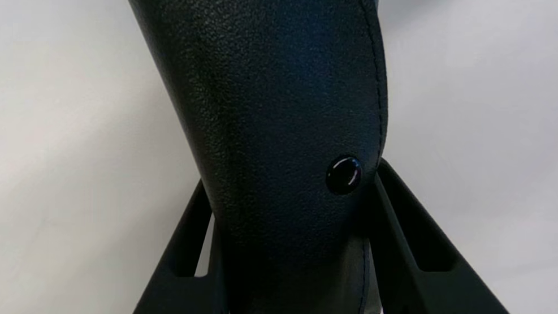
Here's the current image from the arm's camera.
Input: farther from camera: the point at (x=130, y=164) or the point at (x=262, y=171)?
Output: the point at (x=130, y=164)
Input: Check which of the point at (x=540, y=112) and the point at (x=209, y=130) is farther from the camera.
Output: the point at (x=540, y=112)
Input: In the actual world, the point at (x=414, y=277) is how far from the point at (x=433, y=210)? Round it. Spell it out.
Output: eight centimetres
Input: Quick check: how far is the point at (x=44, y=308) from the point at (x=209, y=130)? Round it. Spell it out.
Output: eleven centimetres
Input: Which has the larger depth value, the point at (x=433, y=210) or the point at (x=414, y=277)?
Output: the point at (x=433, y=210)
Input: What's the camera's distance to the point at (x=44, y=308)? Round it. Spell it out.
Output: fourteen centimetres
